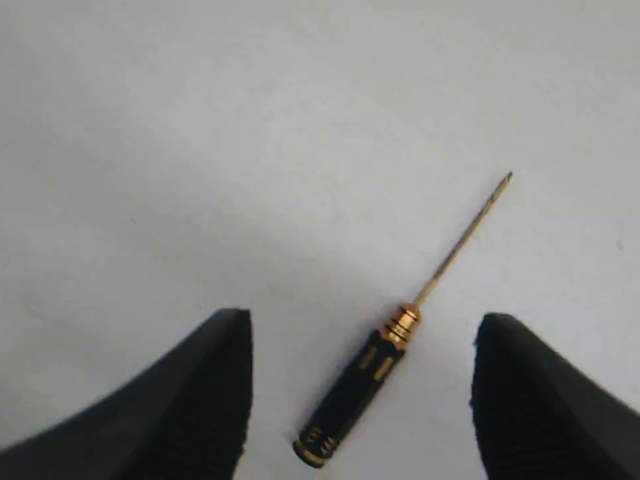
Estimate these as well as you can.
1. camera to the screwdriver near (385,353) distance pls
281 mm
2. I'm checking: point (375,199) further than 190 mm from the camera? Answer yes or no.
Yes
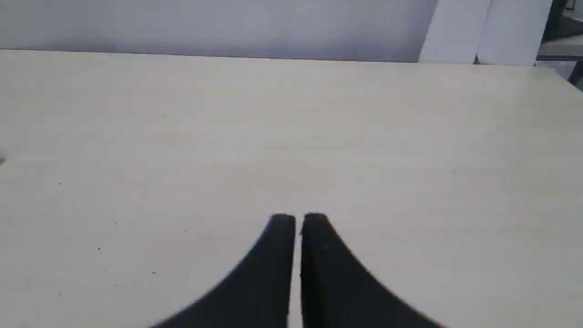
3. camera to point (438,89) distance pls
629 mm
4. I'm checking: the pale wall near (227,27) further than 1400 mm from the camera? Answer yes or no.
No
